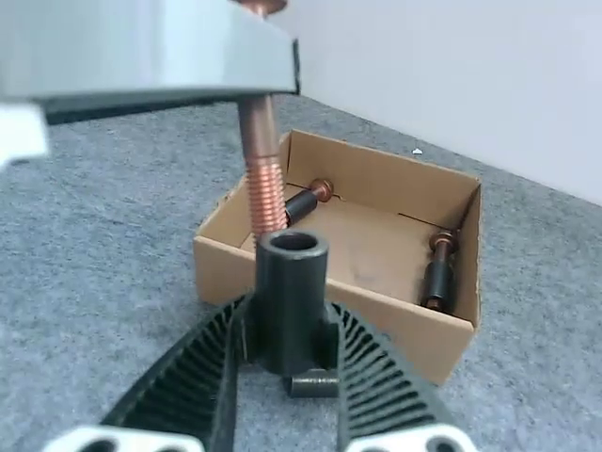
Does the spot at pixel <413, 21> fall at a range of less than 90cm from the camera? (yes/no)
Yes
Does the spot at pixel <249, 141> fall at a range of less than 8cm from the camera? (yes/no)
No
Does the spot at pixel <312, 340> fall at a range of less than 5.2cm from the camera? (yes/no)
No
